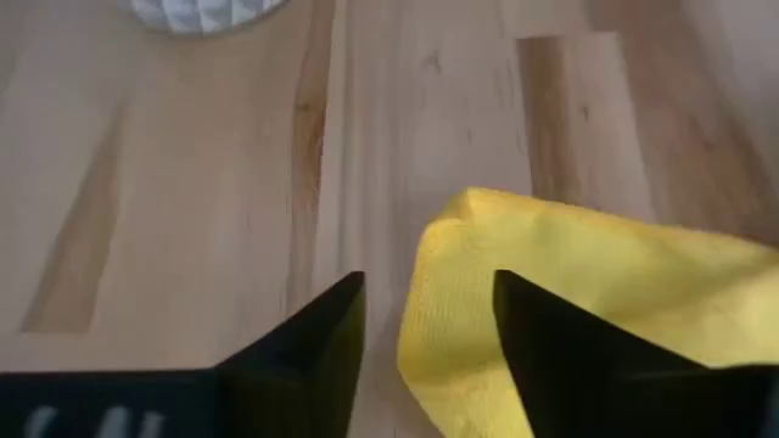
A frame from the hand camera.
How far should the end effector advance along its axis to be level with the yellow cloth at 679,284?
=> 1.7 cm.
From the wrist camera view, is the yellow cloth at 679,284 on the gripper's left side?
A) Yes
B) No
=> B
